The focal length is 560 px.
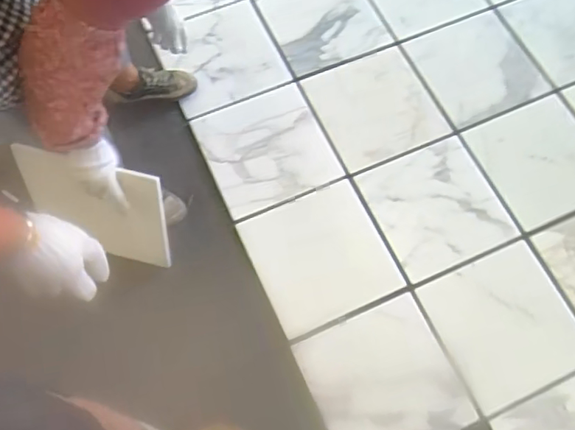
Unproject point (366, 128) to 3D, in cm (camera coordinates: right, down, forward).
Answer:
(19.2, -21.2, 137.3)

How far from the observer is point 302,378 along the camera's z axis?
47.35 inches

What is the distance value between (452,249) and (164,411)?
2.366 ft

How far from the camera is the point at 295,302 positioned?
4.111 ft

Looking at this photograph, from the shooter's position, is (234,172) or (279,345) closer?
(279,345)

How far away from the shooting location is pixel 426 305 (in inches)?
48.79

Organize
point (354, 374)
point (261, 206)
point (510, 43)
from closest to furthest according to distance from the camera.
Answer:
point (354, 374) < point (261, 206) < point (510, 43)

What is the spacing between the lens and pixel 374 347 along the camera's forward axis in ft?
3.92

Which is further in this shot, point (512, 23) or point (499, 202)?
point (512, 23)

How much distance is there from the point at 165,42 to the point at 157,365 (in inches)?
27.14

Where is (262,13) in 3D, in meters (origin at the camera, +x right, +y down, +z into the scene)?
(-0.064, -0.524, 1.458)

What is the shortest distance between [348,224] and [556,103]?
0.61 metres

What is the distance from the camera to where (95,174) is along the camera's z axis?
1026 mm

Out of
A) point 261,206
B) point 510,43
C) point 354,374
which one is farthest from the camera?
point 510,43

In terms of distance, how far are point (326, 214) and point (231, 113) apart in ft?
1.13

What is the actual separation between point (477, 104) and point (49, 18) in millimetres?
1030

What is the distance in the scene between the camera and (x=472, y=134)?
1.37m

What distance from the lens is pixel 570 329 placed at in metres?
1.21

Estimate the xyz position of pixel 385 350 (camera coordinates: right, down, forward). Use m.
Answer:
(0.208, 0.286, 1.187)

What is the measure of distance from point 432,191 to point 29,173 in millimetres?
872

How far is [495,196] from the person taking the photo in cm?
131.0

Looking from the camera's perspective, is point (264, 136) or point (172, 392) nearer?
point (172, 392)

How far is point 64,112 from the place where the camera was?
85.8 cm
